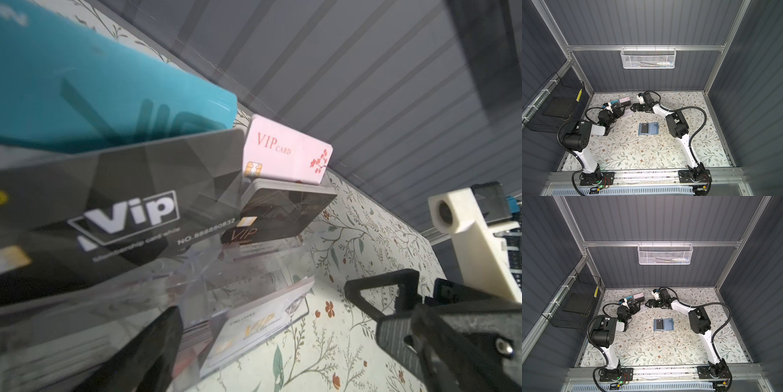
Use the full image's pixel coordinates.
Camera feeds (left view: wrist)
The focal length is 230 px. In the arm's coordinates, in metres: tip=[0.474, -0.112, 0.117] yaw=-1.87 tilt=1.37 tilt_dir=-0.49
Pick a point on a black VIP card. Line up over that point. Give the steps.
Black VIP card: at (108, 200)
Where the gripper would land: (201, 360)
Gap right in the picture: about -0.075 m
Gap up in the picture: about 0.013 m
Picture right, in the arm's axes = (cos(yaw), sin(yaw)) = (cos(-1.87), sin(-1.87)) = (-0.295, -0.956)
Picture up, in the arm's axes = (-sin(yaw), cos(yaw)) = (0.956, -0.295)
Move = gap right * picture right + gap up * picture up = -0.075 * (-0.295, -0.956) + 0.013 * (0.956, -0.295) = (0.035, 0.068) m
Target = tip + move = (0.474, -0.112) + (0.035, 0.068) = (0.509, -0.044) m
Distance to move = sqrt(0.035^2 + 0.068^2) = 0.076 m
Lined up before moving (within 0.02 m)? 0.076 >= 0.02, so no
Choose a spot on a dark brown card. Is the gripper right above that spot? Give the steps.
Dark brown card: at (279, 211)
Where the gripper would land: (201, 360)
Gap right in the picture: about 0.000 m
Gap up in the picture: about 0.062 m
Picture right, in the arm's axes = (cos(yaw), sin(yaw)) = (cos(-1.87), sin(-1.87)) = (-0.295, -0.956)
Picture up, in the arm's axes = (-sin(yaw), cos(yaw)) = (0.956, -0.295)
Move = gap right * picture right + gap up * picture up = 0.000 * (-0.295, -0.956) + 0.062 * (0.956, -0.295) = (0.059, -0.018) m
Target = tip + move = (0.474, -0.112) + (0.059, -0.018) = (0.533, -0.130) m
Distance to move = sqrt(0.059^2 + (-0.018)^2) = 0.062 m
Lined up (within 0.02 m)? 0.062 >= 0.02, so no
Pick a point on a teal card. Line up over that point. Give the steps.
Teal card: at (72, 85)
Where the gripper would land: (201, 360)
Gap right in the picture: about -0.097 m
Gap up in the picture: about 0.030 m
Picture right, in the arm's axes = (cos(yaw), sin(yaw)) = (cos(-1.87), sin(-1.87)) = (-0.295, -0.956)
Picture up, in the arm's axes = (-sin(yaw), cos(yaw)) = (0.956, -0.295)
Move = gap right * picture right + gap up * picture up = -0.097 * (-0.295, -0.956) + 0.030 * (0.956, -0.295) = (0.057, 0.084) m
Target = tip + move = (0.474, -0.112) + (0.057, 0.084) = (0.531, -0.028) m
Distance to move = sqrt(0.057^2 + 0.084^2) = 0.102 m
Lined up before moving (within 0.02 m)? 0.102 >= 0.02, so no
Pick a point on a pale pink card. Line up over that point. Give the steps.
Pale pink card: at (287, 153)
Where the gripper would land: (201, 360)
Gap right in the picture: about -0.013 m (measured in the arm's xy plane; from this camera angle, the point appears right of the landing spot)
Gap up in the picture: about 0.088 m
Picture right, in the arm's axes = (cos(yaw), sin(yaw)) = (cos(-1.87), sin(-1.87)) = (-0.295, -0.956)
Picture up, in the arm's axes = (-sin(yaw), cos(yaw)) = (0.956, -0.295)
Move = gap right * picture right + gap up * picture up = -0.013 * (-0.295, -0.956) + 0.088 * (0.956, -0.295) = (0.088, -0.014) m
Target = tip + move = (0.474, -0.112) + (0.088, -0.014) = (0.562, -0.126) m
Distance to move = sqrt(0.088^2 + (-0.014)^2) = 0.089 m
Lined up before moving (within 0.02 m)? 0.089 >= 0.02, so no
